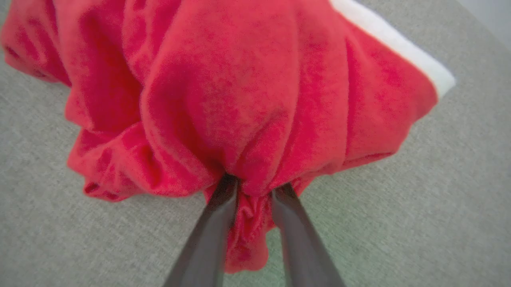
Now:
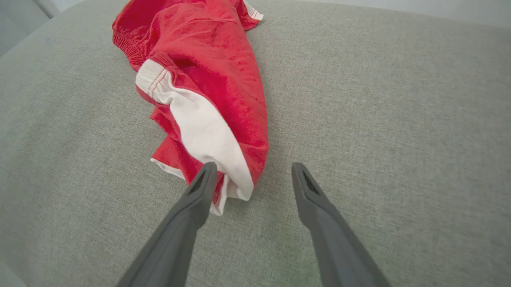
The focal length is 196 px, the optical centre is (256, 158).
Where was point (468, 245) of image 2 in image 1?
out of view
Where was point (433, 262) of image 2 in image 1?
out of view
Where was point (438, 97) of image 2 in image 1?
[467, 193]
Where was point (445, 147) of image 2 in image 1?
[439, 276]
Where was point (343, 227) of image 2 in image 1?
on the gripper
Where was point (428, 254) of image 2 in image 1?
out of view
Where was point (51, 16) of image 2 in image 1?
out of view
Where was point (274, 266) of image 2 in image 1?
out of view
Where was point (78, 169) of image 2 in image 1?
out of view
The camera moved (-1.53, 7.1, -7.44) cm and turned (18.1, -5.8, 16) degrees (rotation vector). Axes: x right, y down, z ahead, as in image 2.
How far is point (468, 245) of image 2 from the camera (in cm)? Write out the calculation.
Match in image 1: out of view, so can't triangulate
Depth by eye ~ 11.2 cm
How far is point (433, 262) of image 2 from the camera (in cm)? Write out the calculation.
Match in image 1: out of view, so can't triangulate
Depth by eye ~ 11.0 cm
